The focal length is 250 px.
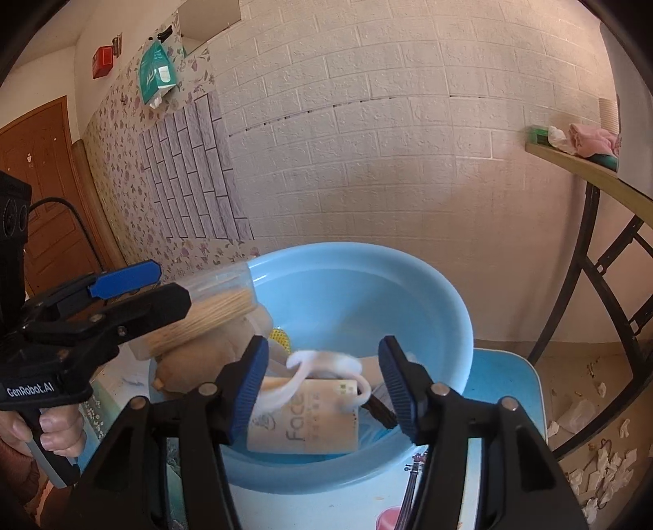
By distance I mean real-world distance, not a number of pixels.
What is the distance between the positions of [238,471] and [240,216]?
89.0 cm

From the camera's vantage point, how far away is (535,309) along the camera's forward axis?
0.595m

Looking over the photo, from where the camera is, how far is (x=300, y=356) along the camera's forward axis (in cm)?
14.1

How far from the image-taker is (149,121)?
770 millimetres

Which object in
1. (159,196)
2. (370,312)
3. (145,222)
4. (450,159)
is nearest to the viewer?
(370,312)

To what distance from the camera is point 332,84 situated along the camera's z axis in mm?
506

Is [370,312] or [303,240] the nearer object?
[370,312]

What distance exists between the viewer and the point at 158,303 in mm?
97

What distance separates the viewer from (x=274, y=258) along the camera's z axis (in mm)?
285

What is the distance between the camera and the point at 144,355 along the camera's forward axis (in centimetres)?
11.7

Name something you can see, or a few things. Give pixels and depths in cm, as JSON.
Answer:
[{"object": "blue basin", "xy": [367, 249], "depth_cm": 26.2}, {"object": "beige plush toy", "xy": [204, 355], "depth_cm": 13.2}, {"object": "picture-printed table", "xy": [502, 375], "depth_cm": 19.1}, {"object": "white hook", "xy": [323, 363], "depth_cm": 13.7}]

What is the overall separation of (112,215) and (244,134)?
1.507 m

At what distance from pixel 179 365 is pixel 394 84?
65.9 cm

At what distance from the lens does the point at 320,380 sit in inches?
5.27

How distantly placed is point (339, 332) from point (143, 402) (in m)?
0.240

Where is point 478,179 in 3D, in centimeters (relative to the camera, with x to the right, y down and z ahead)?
(38.2, -23.8, 50.3)

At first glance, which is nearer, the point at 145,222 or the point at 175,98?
the point at 175,98

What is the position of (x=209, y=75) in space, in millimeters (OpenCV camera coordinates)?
(-386, -676, 578)
